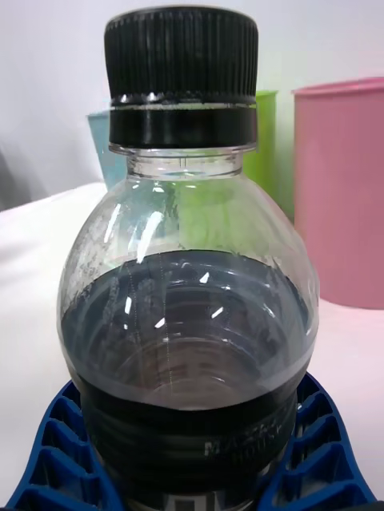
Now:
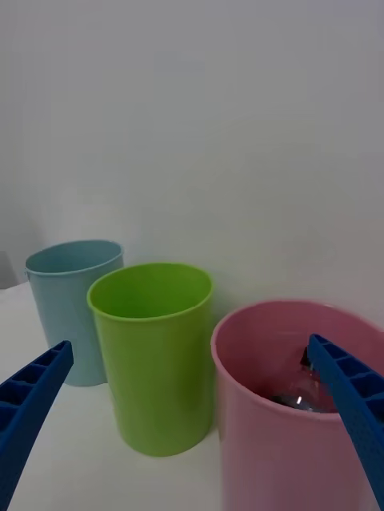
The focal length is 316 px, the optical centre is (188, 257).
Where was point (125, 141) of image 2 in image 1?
out of view
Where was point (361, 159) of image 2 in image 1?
out of view
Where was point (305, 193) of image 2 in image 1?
out of view
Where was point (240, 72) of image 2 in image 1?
out of view
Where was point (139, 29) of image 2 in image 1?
out of view
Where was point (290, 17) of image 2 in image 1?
out of view
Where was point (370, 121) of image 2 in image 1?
out of view
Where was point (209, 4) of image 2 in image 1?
out of view
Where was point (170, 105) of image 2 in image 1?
out of view
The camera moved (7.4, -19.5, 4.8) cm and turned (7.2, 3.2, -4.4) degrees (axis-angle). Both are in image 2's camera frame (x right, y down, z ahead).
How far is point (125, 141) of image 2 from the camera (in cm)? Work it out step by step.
In image 1: out of view, so can't triangulate
Estimated depth: about 56.0 cm
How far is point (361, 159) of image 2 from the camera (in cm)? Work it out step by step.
In image 1: out of view, so can't triangulate
Estimated depth: about 31.1 cm
